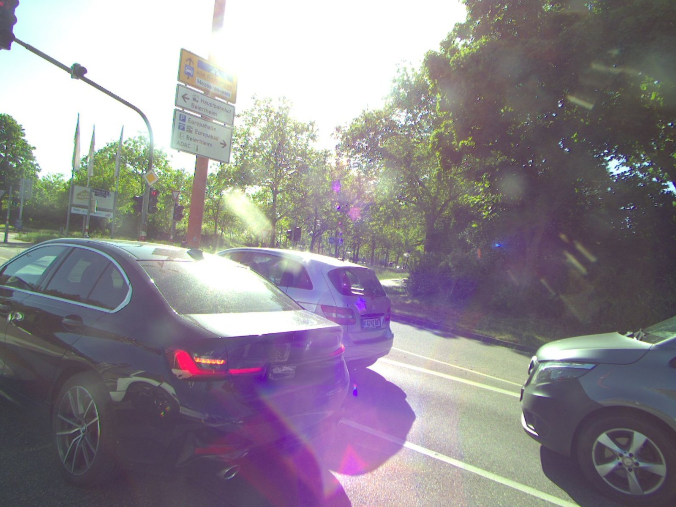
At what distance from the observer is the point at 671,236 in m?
13.9

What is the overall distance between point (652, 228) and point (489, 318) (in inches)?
289

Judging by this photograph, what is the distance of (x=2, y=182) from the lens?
5480 centimetres

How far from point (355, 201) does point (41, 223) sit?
50764 mm

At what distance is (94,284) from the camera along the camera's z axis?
2.78 m

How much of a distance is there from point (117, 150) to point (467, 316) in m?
33.1

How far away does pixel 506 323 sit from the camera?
12.9m

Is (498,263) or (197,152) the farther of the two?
(498,263)

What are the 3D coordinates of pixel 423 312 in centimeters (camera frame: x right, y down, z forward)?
(301, 198, 1460)

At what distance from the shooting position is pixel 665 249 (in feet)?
43.6

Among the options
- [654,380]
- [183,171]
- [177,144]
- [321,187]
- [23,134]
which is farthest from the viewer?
[183,171]

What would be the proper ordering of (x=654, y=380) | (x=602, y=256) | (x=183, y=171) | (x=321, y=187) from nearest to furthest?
(x=654, y=380) < (x=602, y=256) < (x=321, y=187) < (x=183, y=171)

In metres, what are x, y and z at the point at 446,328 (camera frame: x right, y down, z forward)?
(3.20, 2.11, 12.17)

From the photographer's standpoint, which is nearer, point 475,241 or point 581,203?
point 581,203

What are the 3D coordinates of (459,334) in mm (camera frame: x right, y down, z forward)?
(3473, 2223, 11808)

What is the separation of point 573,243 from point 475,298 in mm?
4900

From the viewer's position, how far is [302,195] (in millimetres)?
33391

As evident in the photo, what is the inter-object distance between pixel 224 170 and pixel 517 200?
92.0 feet

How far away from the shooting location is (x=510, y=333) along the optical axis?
11704mm

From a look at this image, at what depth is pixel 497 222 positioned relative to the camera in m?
13.1

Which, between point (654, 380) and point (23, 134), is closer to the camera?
point (654, 380)

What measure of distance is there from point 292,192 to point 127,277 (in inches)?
1442

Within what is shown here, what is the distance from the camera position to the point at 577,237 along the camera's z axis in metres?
15.8
